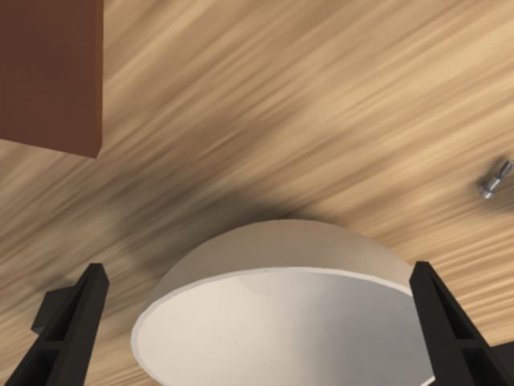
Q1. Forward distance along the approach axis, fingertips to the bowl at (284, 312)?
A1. 0.068 meters

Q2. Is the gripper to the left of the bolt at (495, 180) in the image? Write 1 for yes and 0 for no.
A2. 1

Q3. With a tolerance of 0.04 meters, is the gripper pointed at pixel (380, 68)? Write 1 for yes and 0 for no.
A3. 0

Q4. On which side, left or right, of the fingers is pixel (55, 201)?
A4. left

